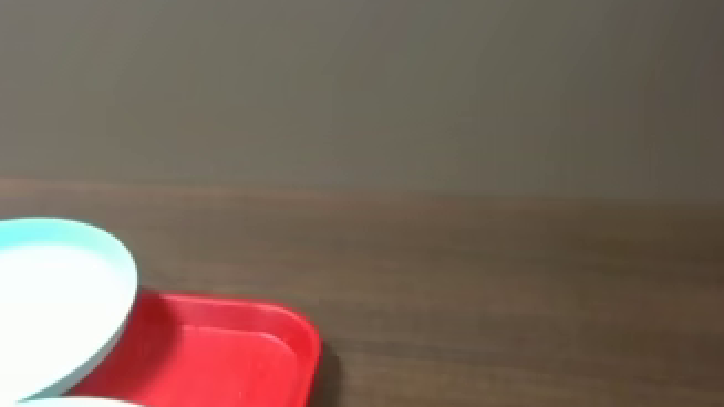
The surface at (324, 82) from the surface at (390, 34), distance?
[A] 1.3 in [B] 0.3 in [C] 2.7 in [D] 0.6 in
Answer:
[C]
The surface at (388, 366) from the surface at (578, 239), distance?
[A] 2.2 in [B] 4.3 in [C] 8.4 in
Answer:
[C]
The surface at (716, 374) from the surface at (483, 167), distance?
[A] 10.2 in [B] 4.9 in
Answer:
[A]
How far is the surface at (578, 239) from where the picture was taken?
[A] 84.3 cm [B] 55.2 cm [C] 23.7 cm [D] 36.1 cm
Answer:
[B]
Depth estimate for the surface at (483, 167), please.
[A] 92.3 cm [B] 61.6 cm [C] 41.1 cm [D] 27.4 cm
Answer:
[B]
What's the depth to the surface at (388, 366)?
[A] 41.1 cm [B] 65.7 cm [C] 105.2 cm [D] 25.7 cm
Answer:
[A]
